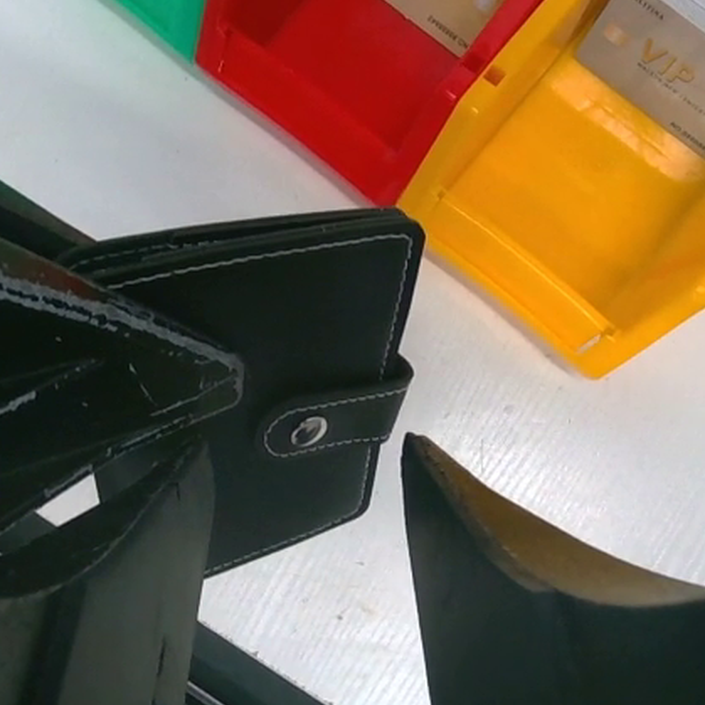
* **the strap at pixel 317,423 forward offset from the gripper tips along the tool axis (metres):** 0.011
* **the strap at pixel 317,423 L-R distance from jaws (metres):** right 0.002
